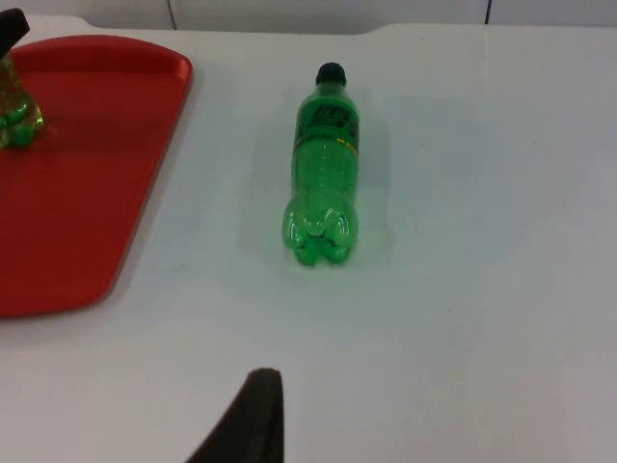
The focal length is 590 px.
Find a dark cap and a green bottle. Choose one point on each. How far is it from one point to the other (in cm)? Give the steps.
Dark cap: at (331, 72), depth ≈ 59.0 cm
Green bottle: at (320, 221), depth ≈ 45.4 cm
Gap across the image ≈ 15.5 cm
Depth gap = 59.0 − 45.4 = 13.6 cm
Distance = √(gap across the image² + depth gap²) = √(15.5² + 13.6²) = 20.6 cm
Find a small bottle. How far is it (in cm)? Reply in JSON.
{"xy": [20, 113], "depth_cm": 59.2}
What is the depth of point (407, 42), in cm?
69.8
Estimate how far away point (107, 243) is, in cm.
51.7
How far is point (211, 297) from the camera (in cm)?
47.4
